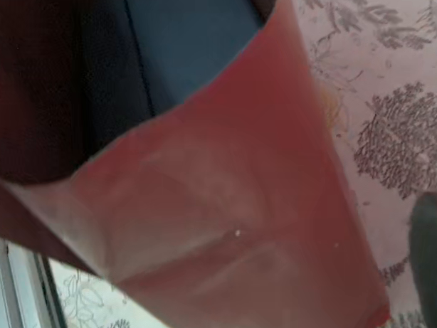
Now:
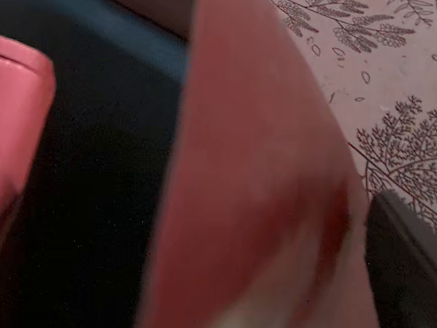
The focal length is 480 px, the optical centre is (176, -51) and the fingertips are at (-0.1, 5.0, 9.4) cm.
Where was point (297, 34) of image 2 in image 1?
[346, 29]
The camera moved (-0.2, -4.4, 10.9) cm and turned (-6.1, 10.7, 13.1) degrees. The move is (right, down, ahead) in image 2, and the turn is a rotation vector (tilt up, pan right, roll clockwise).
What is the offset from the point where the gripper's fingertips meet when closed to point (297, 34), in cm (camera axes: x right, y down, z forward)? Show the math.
Same point in image 1: (346, 29)
Lens distortion: small
Without the rotation = (346, 29) rotated by (6.1, -10.7, -13.1) degrees = (257, -53)
Disparity in y = -53 − 34 = -87 px
Pixels from centre = -53 − (-51) = -2 px
Depth = (focal length × move down − pixels from centre × move ahead) / disparity = (480 × (-4.4) − (-2) × 10.9) / (-87) = (-2112 − (-21.8)) / (-87) = -2090.2 / (-87) = 24.0 cm
Right of the camera ≈ 6.1 cm
Down from the camera ≈ 4.0 cm
From the fingertips = (right, down, depth) − fingertips = (6.1, 4.0, 24.0) − (-0.1, 5.0, 9.4) = (6.2, -1.0, 14.6) cm
Between the fingers? no
